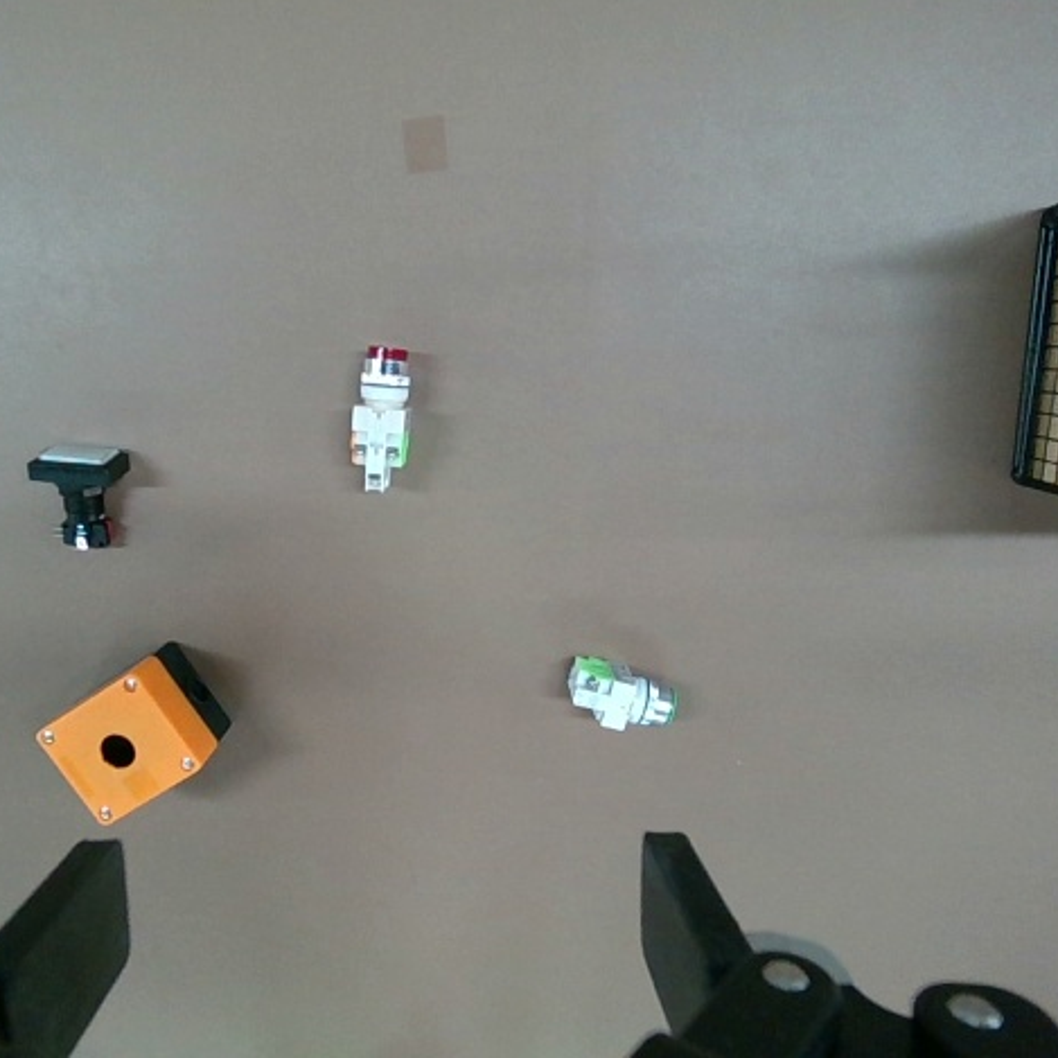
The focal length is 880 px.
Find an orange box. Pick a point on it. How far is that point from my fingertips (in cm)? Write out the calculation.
Where the fingertips would meet: pixel (389, 857), depth ≈ 16.4 cm
Orange box: pixel (150, 729), depth ≈ 51.6 cm
Forward = object depth - fingertip depth = 51.6 - 16.4 = 35.2 cm
Right of the fingertips ≈ -16.4 cm
Down from the fingertips ≈ 5.8 cm
Straight-line distance = √(forward² + right² + down²) = √(35.2² + (-16.4)² + 5.8²) = 39.3 cm
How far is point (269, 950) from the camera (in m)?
0.62
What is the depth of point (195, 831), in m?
0.60
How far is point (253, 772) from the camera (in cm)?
59.0
